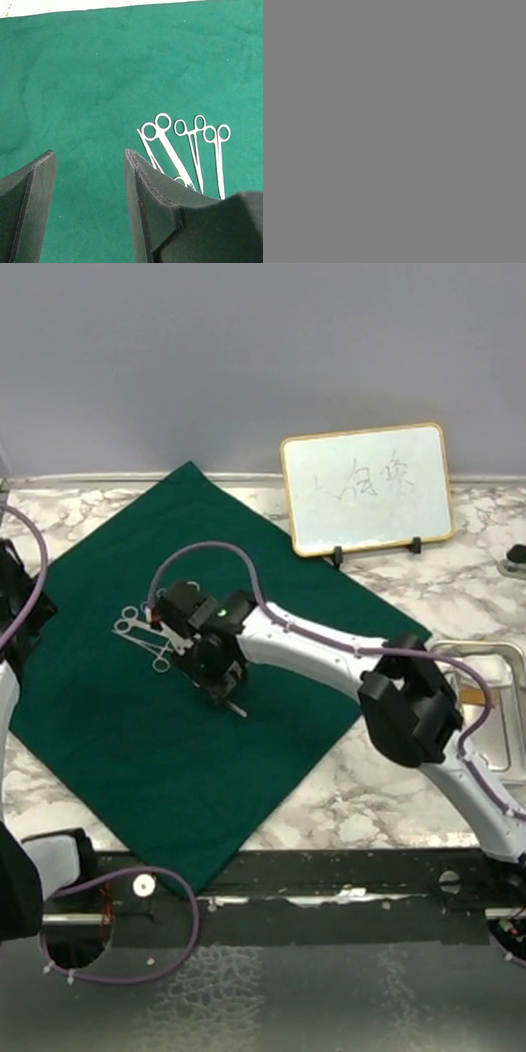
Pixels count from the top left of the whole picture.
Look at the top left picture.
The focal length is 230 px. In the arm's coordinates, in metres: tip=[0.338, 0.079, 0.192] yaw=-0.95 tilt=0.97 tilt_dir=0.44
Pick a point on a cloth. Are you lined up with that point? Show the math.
Cloth: at (58, 71)
Where the gripper would land if lowered vertically: (63, 148)
Offset right in the picture ≈ -0.008 m
Offset up in the picture ≈ 0.106 m
Picture right, in the arm's axes = (cos(yaw), sin(yaw)) = (cos(-0.95), sin(-0.95)) = (0.582, -0.813)
Picture up, in the arm's axes = (-sin(yaw), cos(yaw)) = (0.813, 0.582)
Move = offset right * picture right + offset up * picture up = -0.008 * (0.582, -0.813) + 0.106 * (0.813, 0.582) = (0.082, 0.068) m
Goal = tip + move = (0.338, 0.079) + (0.082, 0.068) = (0.420, 0.147) m
Distance to move = sqrt(0.082^2 + 0.068^2) = 0.107 m
Lined up (within 0.02 m)? 0.107 >= 0.02, so no
